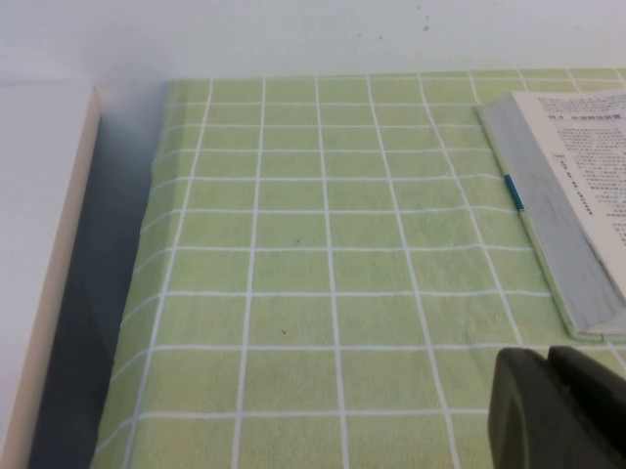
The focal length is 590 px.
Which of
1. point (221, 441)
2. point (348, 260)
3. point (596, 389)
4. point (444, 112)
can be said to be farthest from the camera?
point (444, 112)

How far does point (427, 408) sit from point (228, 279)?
141mm

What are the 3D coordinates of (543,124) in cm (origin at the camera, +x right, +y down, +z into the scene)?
(18.5, -9.3, 47.2)

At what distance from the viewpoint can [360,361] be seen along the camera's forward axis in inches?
12.39

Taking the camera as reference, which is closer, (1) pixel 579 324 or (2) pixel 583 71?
(1) pixel 579 324

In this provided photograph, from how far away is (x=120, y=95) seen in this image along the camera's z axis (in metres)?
0.580

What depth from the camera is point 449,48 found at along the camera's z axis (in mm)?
567

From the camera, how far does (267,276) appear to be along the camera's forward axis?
14.35 inches

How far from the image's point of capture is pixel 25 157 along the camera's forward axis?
18.59 inches

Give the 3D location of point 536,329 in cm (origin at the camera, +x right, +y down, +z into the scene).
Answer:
(12.6, 4.9, 33.0)

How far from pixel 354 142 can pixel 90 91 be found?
262 mm

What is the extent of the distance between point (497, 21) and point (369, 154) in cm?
20.3

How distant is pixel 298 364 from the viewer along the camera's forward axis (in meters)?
0.313

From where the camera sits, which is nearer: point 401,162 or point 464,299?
point 464,299

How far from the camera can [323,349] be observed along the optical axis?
0.320m

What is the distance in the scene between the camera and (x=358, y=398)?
0.974 feet

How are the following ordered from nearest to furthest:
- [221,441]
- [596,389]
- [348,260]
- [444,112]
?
1. [596,389]
2. [221,441]
3. [348,260]
4. [444,112]

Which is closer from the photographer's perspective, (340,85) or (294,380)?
(294,380)

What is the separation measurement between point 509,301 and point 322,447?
0.476 feet

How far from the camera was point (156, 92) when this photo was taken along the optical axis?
1.903ft

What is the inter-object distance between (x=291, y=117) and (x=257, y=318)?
0.235 m

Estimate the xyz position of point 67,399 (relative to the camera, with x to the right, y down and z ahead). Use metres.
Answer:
(-0.275, 0.180, 0.680)

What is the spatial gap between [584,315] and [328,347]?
0.143m
